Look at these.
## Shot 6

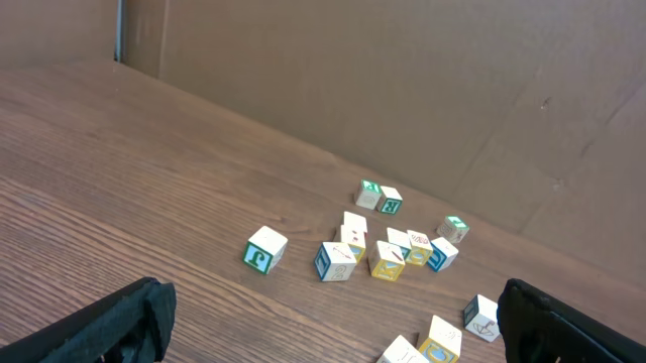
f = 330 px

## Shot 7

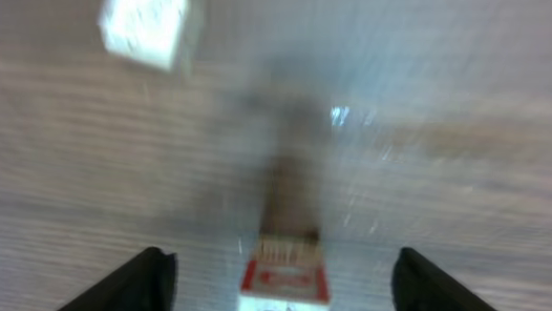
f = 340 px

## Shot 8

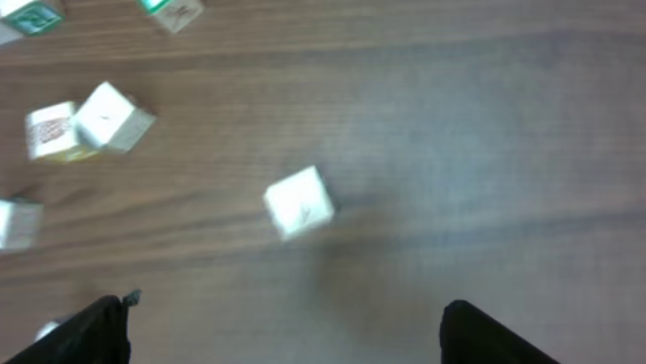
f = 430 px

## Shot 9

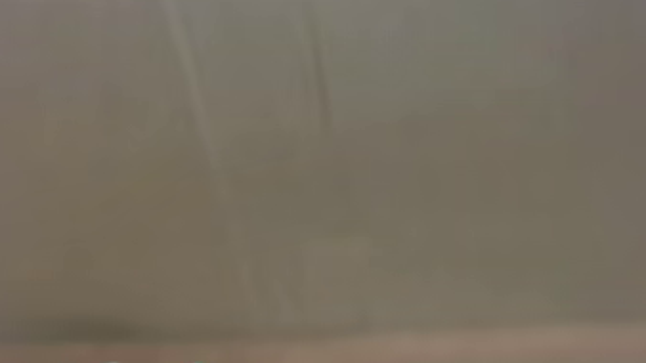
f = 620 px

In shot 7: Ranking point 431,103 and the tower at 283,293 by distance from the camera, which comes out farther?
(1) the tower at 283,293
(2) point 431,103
(2) point 431,103
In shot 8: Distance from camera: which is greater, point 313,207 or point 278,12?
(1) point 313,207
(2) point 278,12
(2) point 278,12
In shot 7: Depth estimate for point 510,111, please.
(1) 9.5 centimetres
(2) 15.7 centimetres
(2) 15.7 centimetres
